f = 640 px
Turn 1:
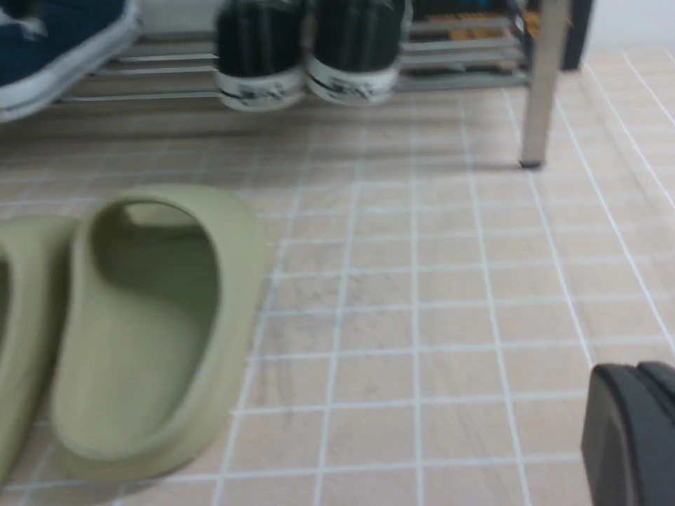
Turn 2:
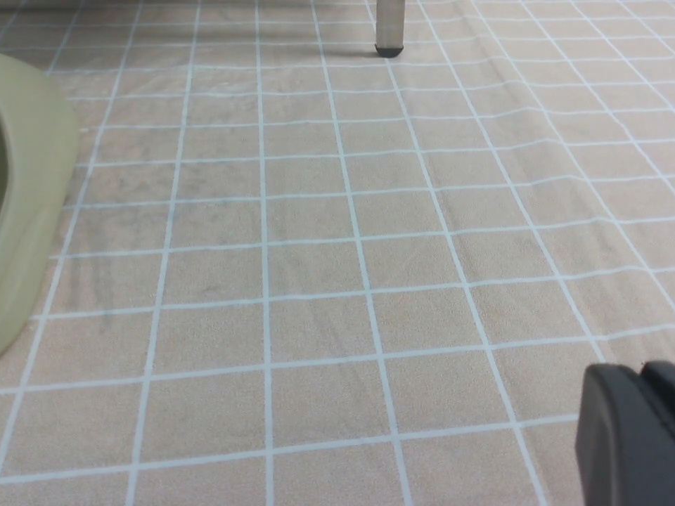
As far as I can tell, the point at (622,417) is 93 mm from the camera.
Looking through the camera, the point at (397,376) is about 268 mm away.
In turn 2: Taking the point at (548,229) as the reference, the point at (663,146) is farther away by 62 mm.
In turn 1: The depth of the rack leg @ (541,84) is 490 mm.
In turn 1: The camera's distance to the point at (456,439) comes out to 319 mm.
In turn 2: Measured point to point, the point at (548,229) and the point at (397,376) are 132 mm apart.
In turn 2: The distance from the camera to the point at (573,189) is 368 mm.
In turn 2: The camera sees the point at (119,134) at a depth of 401 mm.
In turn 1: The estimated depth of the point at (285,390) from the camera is 359 mm.
